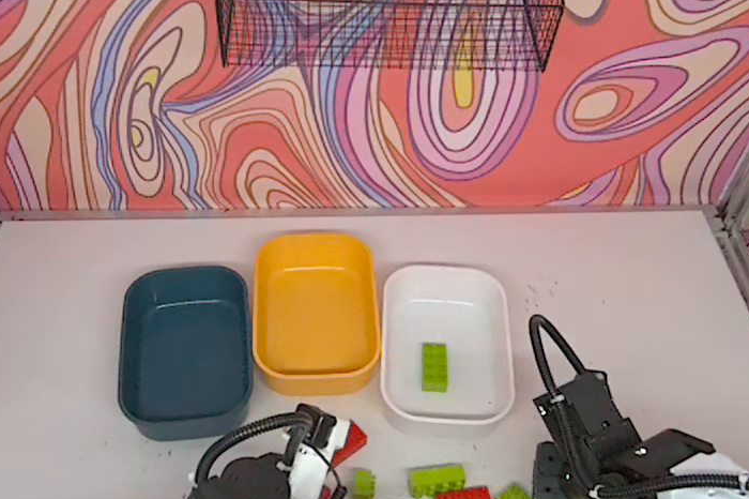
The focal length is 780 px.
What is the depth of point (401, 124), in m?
1.178
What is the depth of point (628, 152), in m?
1.214
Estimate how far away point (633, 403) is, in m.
1.025
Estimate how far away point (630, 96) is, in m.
1.143
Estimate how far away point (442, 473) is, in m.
0.940
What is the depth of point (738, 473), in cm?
59.4
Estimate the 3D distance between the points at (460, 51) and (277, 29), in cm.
25.5
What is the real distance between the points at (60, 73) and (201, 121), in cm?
20.6
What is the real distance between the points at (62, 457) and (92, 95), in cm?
51.0
